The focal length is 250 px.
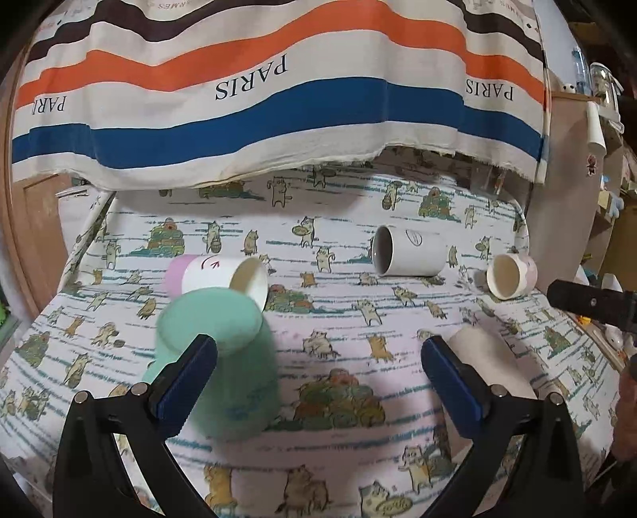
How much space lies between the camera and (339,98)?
0.241m

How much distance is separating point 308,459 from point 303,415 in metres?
0.040

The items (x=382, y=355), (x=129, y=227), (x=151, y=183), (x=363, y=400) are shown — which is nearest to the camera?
(x=363, y=400)

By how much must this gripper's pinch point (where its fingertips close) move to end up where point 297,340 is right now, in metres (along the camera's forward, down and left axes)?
(0.120, 0.043, 0.021)

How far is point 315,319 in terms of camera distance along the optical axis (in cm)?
28.5

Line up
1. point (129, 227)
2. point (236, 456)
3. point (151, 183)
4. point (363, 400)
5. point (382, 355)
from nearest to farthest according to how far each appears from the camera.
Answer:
point (236, 456), point (363, 400), point (382, 355), point (151, 183), point (129, 227)

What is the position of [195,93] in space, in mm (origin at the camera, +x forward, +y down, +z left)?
(269, -263, 185)

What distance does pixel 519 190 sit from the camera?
45.7cm

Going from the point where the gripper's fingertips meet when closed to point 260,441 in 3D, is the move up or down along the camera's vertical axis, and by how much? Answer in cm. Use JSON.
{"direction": "down", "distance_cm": 9.7}

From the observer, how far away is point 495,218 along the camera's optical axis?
444 millimetres

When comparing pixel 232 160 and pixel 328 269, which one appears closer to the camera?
pixel 232 160

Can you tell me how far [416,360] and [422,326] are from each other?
0.202 feet

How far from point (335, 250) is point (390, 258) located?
0.096 metres

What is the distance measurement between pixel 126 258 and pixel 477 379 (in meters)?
0.487

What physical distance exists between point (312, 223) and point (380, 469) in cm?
36.1

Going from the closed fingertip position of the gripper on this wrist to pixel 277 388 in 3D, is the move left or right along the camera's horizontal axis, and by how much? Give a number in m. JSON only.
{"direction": "left", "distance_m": 0.030}

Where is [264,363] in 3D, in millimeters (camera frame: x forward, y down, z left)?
(136, 58, 31)

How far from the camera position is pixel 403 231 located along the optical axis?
1.196ft

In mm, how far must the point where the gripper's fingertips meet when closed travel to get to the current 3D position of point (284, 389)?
100

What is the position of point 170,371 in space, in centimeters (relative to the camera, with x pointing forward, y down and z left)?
(7.5, 4.0, 5.6)

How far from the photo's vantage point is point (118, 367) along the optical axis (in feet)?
0.564

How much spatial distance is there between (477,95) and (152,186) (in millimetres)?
625

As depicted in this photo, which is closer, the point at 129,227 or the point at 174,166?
the point at 174,166

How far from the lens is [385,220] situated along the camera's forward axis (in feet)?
1.415

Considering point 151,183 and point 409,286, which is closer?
point 151,183

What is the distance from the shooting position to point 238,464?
0.410 ft

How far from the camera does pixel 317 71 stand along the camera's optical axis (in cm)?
22.6
